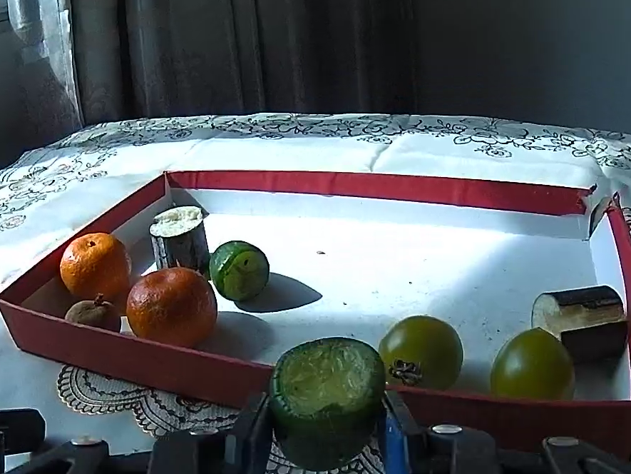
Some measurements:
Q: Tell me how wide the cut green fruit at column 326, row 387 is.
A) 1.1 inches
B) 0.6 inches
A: A
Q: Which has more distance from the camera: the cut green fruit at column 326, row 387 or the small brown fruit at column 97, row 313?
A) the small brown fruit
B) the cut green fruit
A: A
